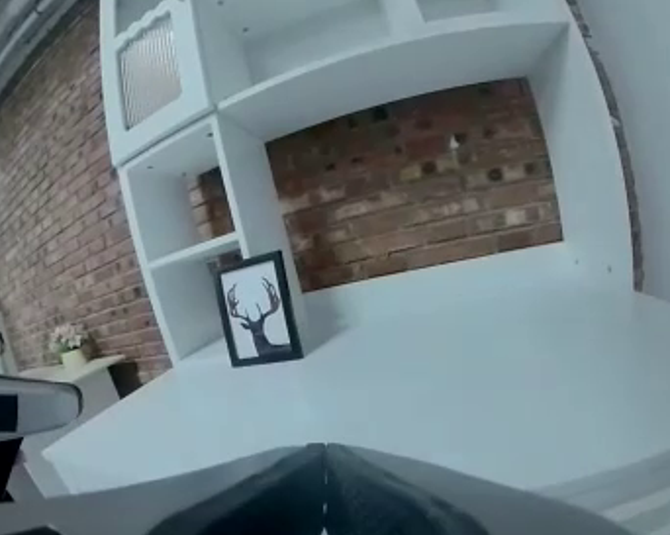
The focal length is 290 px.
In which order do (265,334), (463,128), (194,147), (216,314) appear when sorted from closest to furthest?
(265,334), (194,147), (463,128), (216,314)

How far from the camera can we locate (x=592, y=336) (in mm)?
319

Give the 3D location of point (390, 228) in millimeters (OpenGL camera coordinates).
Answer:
(153, 109, -807)

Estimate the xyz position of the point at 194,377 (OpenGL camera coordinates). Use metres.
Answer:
(-0.286, -0.219, -0.541)

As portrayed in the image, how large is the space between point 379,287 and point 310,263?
0.751ft

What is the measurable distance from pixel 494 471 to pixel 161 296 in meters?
0.707

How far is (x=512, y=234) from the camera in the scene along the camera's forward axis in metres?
0.741

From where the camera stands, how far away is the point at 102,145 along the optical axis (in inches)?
38.45

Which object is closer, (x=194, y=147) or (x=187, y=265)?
(x=194, y=147)

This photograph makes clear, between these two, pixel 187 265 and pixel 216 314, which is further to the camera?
pixel 216 314

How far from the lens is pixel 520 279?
658 millimetres

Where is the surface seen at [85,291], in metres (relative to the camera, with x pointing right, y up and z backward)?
(-1.120, -0.079, -1.089)

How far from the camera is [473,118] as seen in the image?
727mm

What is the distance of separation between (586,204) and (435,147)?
1.299 feet

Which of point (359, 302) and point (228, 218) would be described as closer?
point (359, 302)

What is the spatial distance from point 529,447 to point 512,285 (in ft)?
1.814

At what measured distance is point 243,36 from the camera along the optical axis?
70.5 centimetres

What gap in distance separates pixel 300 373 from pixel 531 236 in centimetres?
70.6

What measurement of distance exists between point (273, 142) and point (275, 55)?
24.2 centimetres

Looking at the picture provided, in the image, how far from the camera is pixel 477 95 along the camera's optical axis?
0.716 m

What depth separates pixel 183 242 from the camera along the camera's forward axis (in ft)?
2.466

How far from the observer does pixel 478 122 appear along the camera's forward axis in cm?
72.5

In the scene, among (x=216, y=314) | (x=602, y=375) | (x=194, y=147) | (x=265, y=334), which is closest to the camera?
(x=602, y=375)
